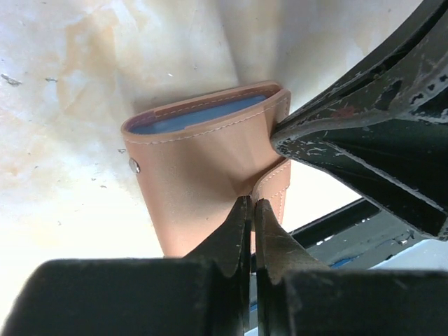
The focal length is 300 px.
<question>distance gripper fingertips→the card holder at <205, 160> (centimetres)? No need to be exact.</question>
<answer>About 4 cm straight-line.</answer>
